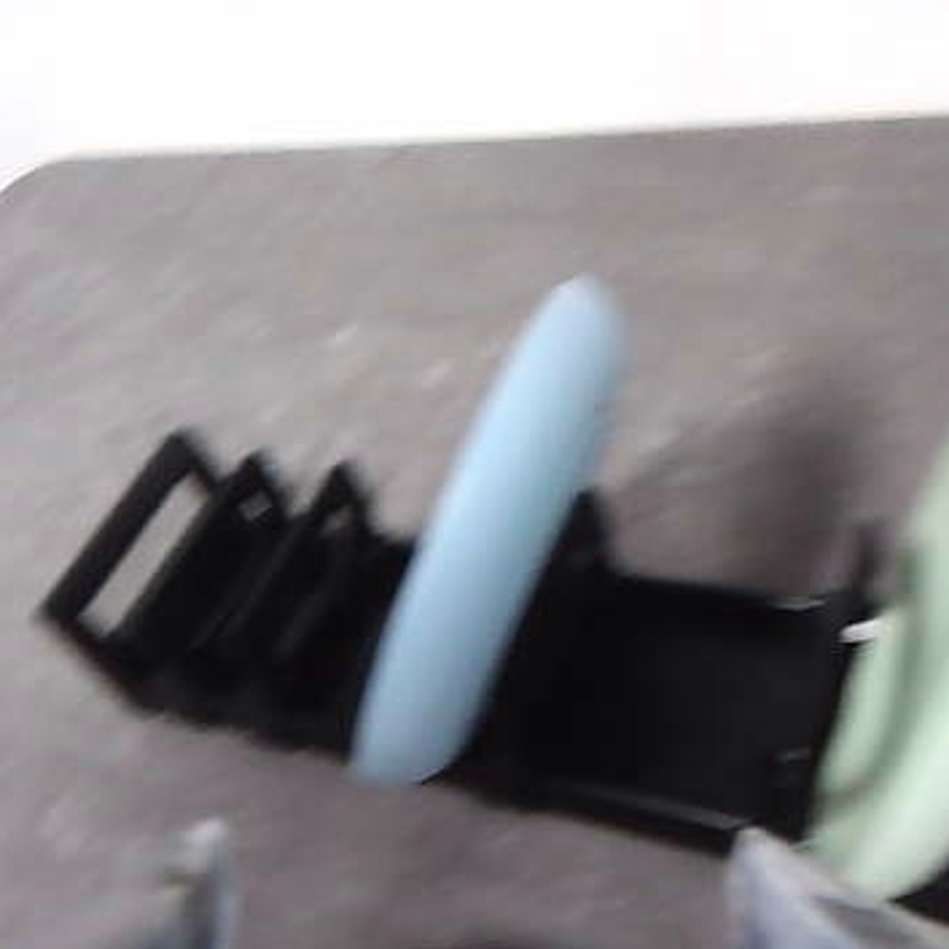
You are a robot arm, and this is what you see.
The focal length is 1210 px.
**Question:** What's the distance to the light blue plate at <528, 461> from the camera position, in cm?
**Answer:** about 34.6 cm

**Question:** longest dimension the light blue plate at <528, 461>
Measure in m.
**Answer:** about 0.177 m

